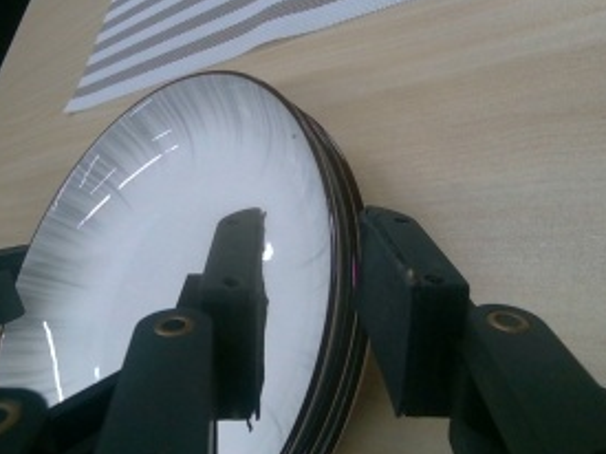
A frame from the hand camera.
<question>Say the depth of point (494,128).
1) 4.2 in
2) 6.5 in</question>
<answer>2</answer>
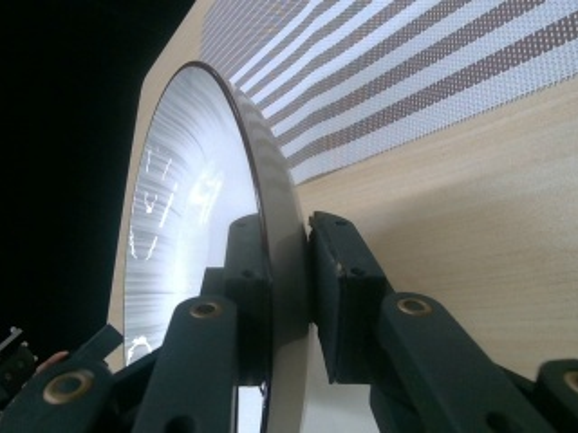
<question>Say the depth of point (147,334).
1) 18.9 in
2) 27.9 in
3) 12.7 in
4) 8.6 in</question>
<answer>4</answer>
